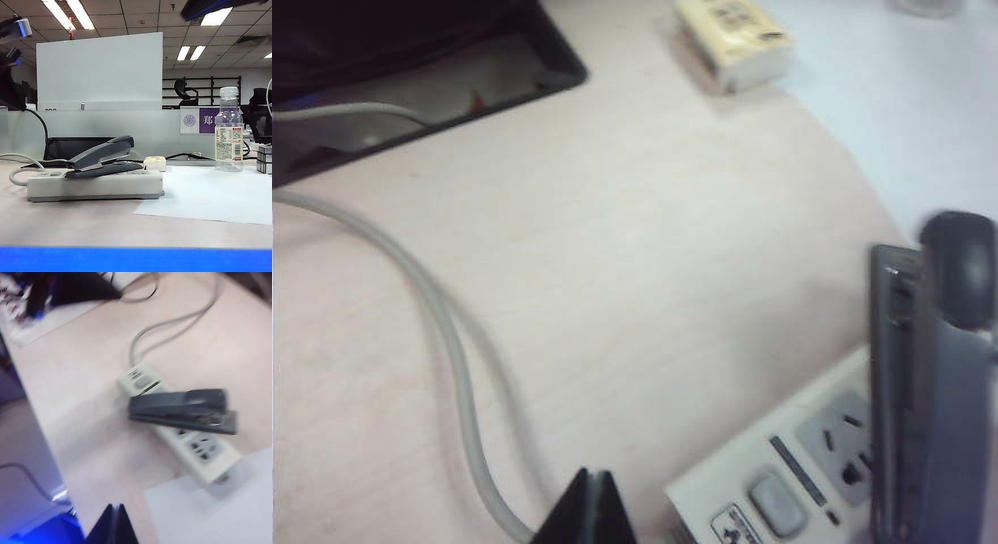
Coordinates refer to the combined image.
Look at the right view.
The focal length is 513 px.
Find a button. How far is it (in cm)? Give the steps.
Position in the image: (778, 506)
Edges: (762, 516), (794, 493)
Span in pixels = √((794 - 762)² + (516 - 493)²) = 39 px
Real span ≈ 1.5 cm
Depth = focal length × real span / span in pixels = 513 × 1.5 / 39 = 19.7 cm
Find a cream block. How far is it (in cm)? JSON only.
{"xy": [735, 39], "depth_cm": 34.1}
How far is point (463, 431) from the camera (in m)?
0.24
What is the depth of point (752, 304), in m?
0.28
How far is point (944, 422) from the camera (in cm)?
17.3
